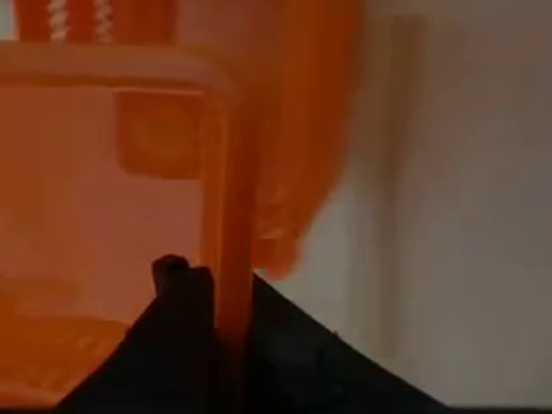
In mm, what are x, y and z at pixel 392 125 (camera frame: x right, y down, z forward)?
(46, -33, 256)

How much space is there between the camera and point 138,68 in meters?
0.077

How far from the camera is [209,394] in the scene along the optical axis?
0.216 ft

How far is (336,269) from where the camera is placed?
29.8cm

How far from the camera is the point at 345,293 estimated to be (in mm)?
301

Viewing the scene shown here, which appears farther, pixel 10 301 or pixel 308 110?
pixel 308 110

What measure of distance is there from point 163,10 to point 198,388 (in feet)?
0.795

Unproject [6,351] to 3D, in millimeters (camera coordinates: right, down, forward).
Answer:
(-84, 45, 178)

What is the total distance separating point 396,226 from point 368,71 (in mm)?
68

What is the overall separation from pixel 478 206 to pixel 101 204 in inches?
5.98

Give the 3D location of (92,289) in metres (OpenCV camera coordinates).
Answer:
(-0.055, 0.025, 0.176)

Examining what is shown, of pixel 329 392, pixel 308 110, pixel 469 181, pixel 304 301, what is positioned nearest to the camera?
pixel 329 392

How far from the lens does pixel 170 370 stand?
6.6 centimetres

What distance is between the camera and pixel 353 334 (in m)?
0.308

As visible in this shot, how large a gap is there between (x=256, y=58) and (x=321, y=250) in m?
0.097

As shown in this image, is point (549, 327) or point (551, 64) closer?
point (551, 64)

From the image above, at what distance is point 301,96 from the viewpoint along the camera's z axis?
202 mm

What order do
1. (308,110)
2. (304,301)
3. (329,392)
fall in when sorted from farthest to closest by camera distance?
(304,301), (308,110), (329,392)

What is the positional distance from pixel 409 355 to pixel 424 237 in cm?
6.1

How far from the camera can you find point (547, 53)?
0.720 feet

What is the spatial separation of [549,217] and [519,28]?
0.227ft

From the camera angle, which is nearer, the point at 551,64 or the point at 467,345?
the point at 551,64

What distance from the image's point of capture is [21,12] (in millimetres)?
251
